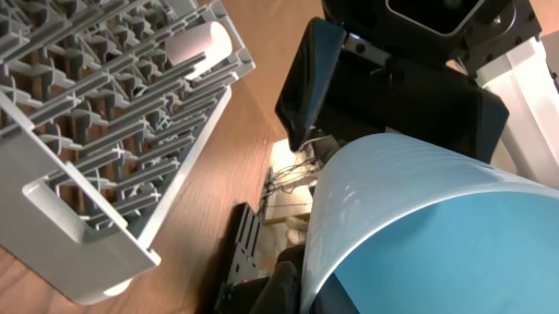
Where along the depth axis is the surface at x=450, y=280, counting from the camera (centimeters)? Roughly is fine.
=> Approximately 12 centimeters.
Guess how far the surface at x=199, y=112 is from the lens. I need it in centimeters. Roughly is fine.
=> 52 centimeters from the camera.
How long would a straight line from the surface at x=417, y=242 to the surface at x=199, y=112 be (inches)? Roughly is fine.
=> 17 inches
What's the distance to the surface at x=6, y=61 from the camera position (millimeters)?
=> Maybe 334 millimeters.
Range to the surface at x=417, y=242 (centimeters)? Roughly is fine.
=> 13 centimeters.
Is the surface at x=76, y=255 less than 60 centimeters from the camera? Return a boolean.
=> True
